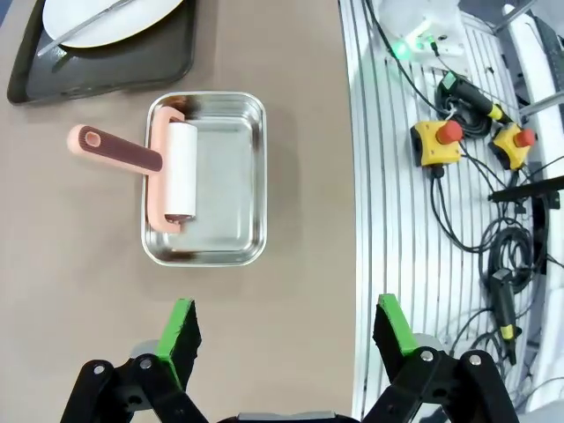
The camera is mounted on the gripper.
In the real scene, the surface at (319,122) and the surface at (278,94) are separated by 0.063 meters, point to point.
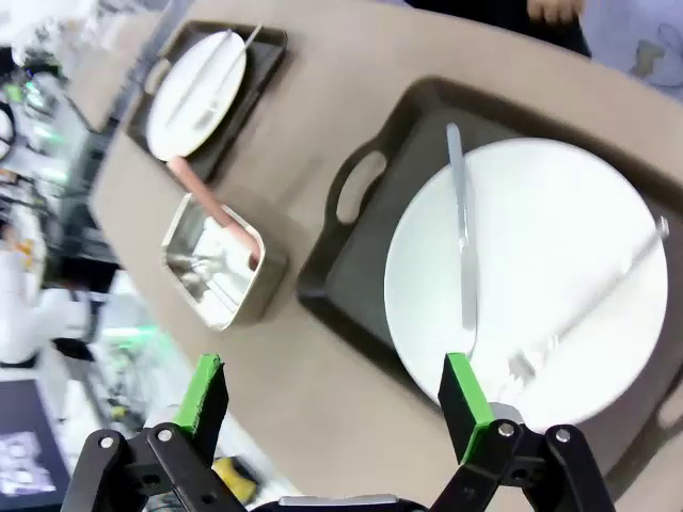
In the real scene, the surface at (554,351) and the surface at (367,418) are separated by 0.200 meters, point to point.
